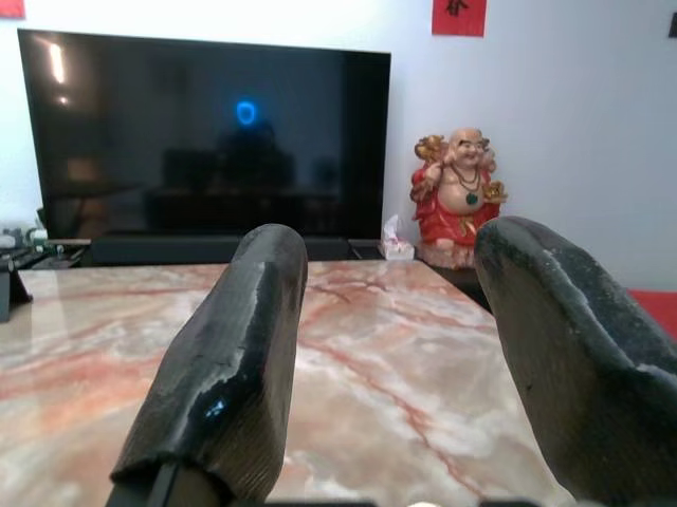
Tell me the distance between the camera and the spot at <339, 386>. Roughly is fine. The depth is 43 cm.
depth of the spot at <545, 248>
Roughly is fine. The spot at <545, 248> sits about 7 cm away.
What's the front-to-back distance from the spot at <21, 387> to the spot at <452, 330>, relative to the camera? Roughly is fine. By about 15 cm.
